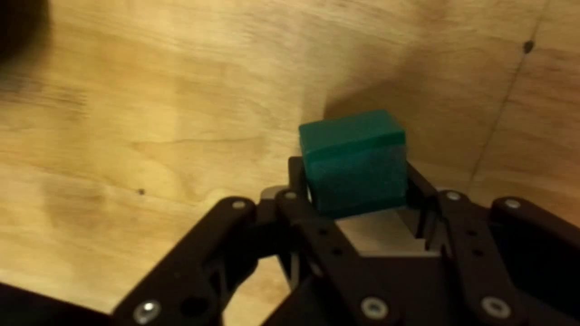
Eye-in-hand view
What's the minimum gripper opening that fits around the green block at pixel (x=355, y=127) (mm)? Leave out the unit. 43
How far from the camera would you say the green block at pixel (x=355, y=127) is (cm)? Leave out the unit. 14.8
